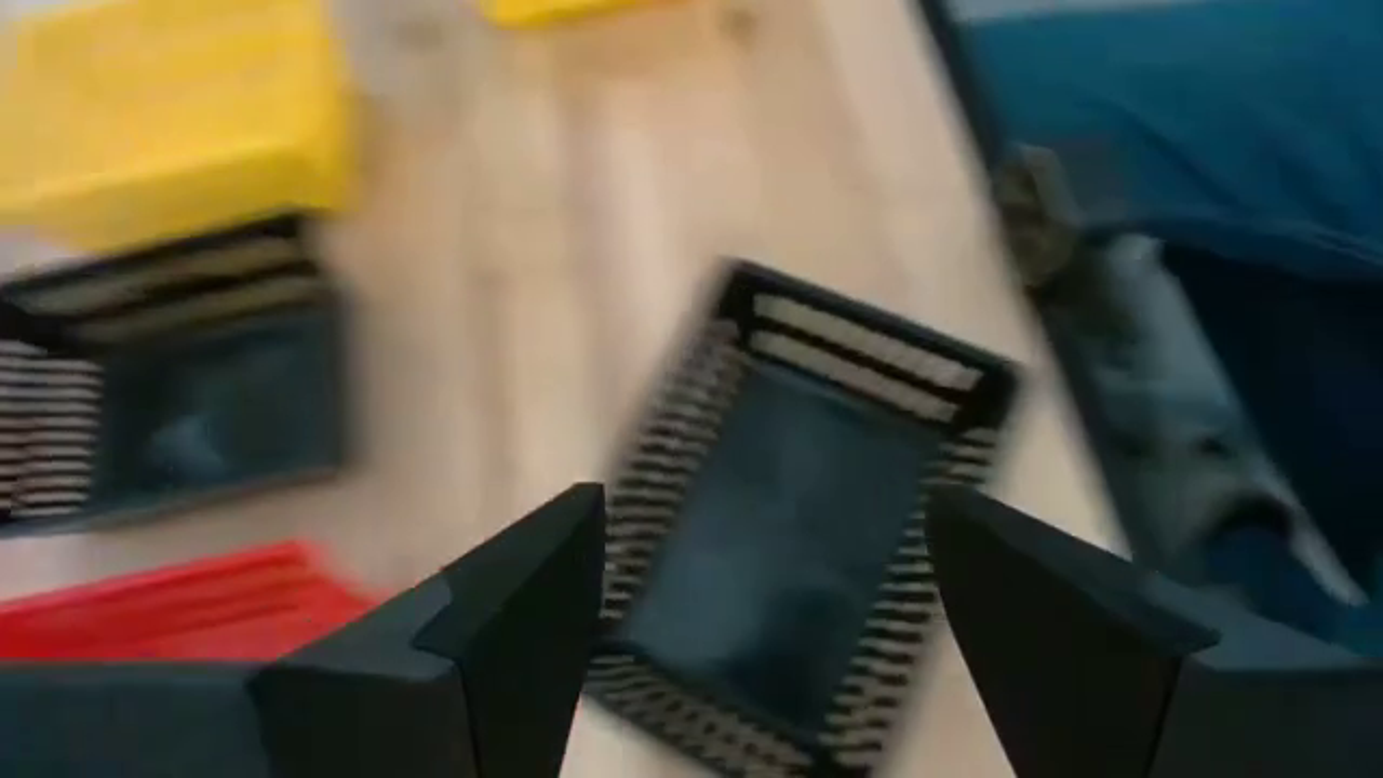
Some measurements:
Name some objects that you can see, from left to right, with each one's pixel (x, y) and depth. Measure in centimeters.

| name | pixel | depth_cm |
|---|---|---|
| yellow plastic basket | [128, 124] | 33.8 |
| black plastic basket | [139, 383] | 31.6 |
| red plastic basket | [271, 601] | 25.7 |
| black plastic basket | [772, 604] | 25.9 |

